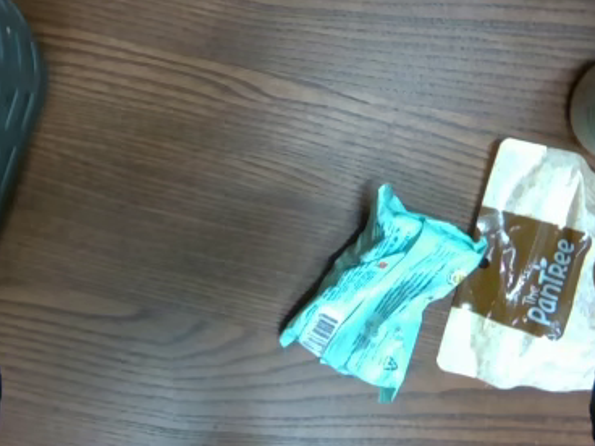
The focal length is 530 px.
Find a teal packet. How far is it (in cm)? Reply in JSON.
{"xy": [411, 257], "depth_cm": 30.8}
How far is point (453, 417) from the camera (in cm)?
35.4
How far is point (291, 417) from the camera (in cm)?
35.3
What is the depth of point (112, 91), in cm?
32.5
